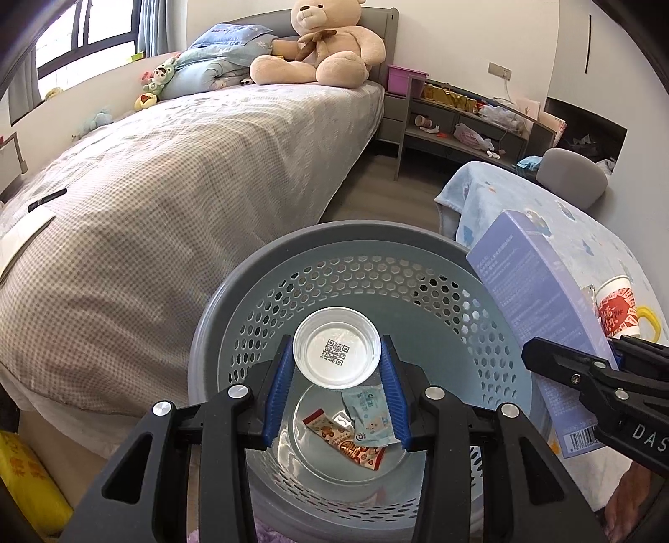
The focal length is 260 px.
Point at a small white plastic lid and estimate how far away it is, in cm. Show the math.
Pixel: (335, 343)
Opposite edges: (336, 307), (336, 389)
Size in the image = 389 - 307 = 82 px
Actual size ≈ 4.0 cm
Distance = focal length * actual size / size in the image = 260 * 4.0 / 82 = 12.7 cm
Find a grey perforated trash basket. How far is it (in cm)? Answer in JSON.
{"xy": [412, 280], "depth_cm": 26.7}
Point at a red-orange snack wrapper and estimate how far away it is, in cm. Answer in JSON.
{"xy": [338, 436], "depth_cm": 31.5}
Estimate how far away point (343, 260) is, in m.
0.258
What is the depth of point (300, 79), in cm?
94.6
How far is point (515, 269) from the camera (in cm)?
11.5
